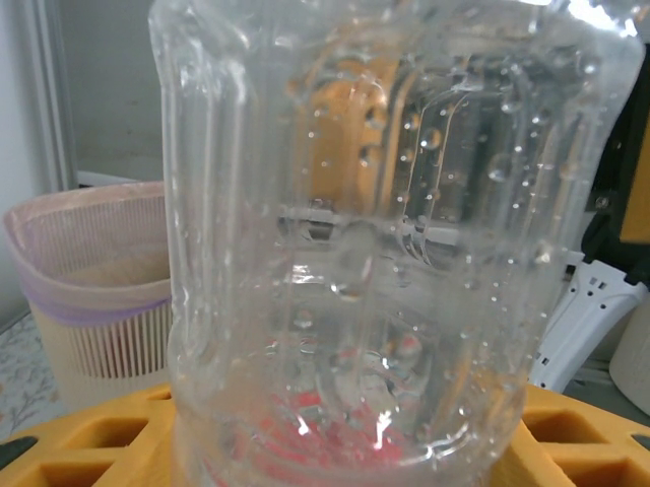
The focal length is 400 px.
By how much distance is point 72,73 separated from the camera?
28.52 inches

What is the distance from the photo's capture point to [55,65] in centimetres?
69.0

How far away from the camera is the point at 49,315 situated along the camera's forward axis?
33.6cm

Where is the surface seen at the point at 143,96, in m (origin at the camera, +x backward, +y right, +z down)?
(-0.734, -0.327, -0.272)

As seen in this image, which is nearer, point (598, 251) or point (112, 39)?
point (598, 251)

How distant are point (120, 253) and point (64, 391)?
0.201 metres

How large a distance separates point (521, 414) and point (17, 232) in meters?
0.490

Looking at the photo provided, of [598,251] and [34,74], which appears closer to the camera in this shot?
[598,251]

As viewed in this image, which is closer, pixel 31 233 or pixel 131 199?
pixel 31 233

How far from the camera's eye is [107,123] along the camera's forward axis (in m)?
0.762

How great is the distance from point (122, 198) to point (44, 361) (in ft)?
1.028

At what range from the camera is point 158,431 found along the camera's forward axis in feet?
0.219

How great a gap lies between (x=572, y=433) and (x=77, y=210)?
545mm

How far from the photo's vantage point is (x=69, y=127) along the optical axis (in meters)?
0.756

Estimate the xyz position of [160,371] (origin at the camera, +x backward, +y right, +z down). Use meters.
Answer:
(-0.382, -0.153, 0.123)

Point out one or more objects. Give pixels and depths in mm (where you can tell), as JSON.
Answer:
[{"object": "bin", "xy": [92, 294], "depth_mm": 310}, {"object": "bottle", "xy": [355, 233]}]

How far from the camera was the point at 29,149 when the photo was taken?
2.382 ft

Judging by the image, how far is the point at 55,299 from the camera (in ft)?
1.045
